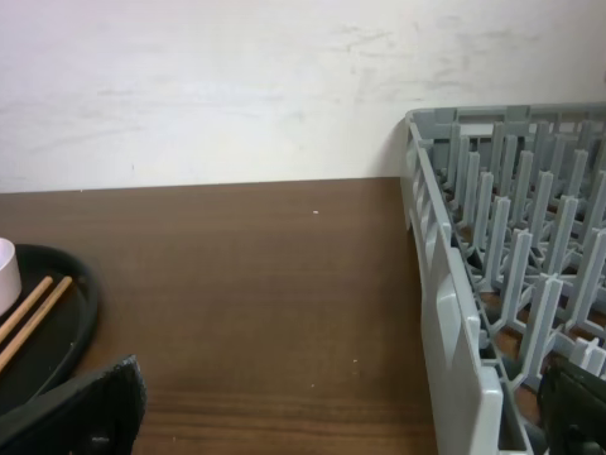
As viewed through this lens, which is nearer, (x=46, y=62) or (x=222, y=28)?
(x=222, y=28)

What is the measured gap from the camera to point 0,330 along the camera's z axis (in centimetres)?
37.5

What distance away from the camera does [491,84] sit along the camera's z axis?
52.3 centimetres

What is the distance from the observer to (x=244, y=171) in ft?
2.06

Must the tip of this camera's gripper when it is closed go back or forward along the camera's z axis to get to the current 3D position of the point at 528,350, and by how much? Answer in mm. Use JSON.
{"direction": "forward", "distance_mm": 165}

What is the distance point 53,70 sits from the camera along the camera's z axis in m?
0.59

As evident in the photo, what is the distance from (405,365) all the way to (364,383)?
3.5 centimetres

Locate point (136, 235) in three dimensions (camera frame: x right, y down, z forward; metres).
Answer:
(-0.204, 0.010, 0.525)

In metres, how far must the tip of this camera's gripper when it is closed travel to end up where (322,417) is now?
0.20

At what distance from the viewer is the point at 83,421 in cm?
7.8

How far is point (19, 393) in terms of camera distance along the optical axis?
32.0 centimetres

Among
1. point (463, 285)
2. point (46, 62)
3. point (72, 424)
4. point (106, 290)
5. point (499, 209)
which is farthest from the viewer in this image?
point (46, 62)

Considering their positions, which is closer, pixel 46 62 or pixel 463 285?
pixel 463 285

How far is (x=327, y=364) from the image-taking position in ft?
1.02

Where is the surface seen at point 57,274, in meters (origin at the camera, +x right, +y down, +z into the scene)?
(-0.258, 0.050, 0.453)

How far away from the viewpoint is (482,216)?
0.38 metres

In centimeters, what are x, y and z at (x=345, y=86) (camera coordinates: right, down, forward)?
(5.8, -19.0, 54.8)

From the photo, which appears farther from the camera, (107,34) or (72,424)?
(107,34)

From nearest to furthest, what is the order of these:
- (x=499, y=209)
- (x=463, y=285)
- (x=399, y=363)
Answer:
(x=463, y=285)
(x=399, y=363)
(x=499, y=209)

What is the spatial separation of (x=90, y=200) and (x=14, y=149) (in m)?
0.15

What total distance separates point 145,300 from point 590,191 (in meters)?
0.55

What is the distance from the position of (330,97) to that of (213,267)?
28.0 cm

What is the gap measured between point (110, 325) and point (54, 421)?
341mm

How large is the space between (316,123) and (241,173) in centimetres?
13.9

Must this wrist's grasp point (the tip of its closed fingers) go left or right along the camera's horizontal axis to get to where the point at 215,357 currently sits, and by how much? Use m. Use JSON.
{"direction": "left", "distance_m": 0.076}

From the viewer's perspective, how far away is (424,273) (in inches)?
12.45

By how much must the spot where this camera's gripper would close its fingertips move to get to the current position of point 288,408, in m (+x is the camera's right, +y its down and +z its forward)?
(-0.017, 0.089, 0.187)
